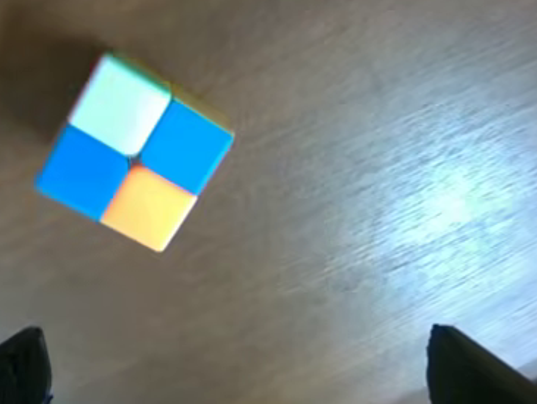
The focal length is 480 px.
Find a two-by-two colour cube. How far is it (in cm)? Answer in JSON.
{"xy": [140, 149], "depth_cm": 15.5}
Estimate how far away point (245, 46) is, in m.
0.200
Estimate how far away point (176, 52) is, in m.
0.196
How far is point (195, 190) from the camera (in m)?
0.163
